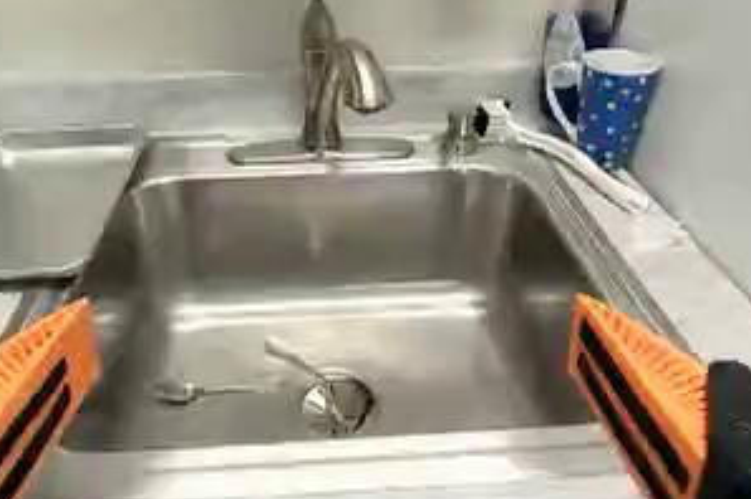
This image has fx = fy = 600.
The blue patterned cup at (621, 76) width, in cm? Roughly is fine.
The span of the blue patterned cup at (621, 76) from edge to edge is 8 centimetres.
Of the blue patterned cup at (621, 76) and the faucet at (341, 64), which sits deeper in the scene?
Between the blue patterned cup at (621, 76) and the faucet at (341, 64), the object deeper in the scene is the blue patterned cup.
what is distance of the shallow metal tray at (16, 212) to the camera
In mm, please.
Looking through the camera, the shallow metal tray at (16, 212) is about 734 millimetres away.
